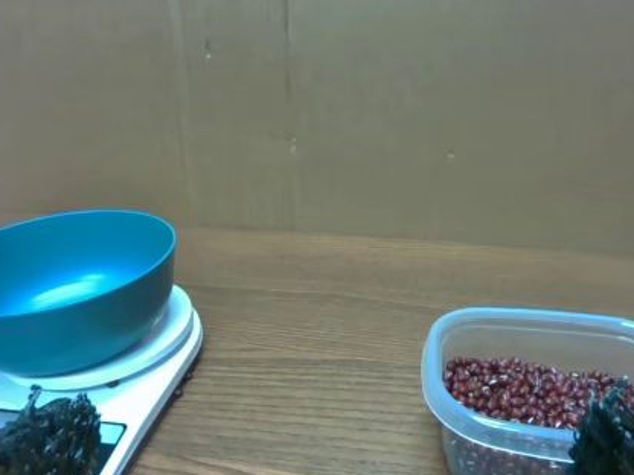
The real-world distance between point (220, 110) and point (486, 229) is approximately 35.8 cm.
The range from the camera to point (137, 262) is 43.5 cm.
The distance between the lens and point (486, 229) is 59.4 cm.
Taking depth into account, point (177, 125) and point (398, 408) are 45.5 cm apart.
Comparing point (220, 110) and point (115, 471), the more distant object is point (220, 110).
Point (115, 471) and point (137, 262) are 18.6 cm apart.
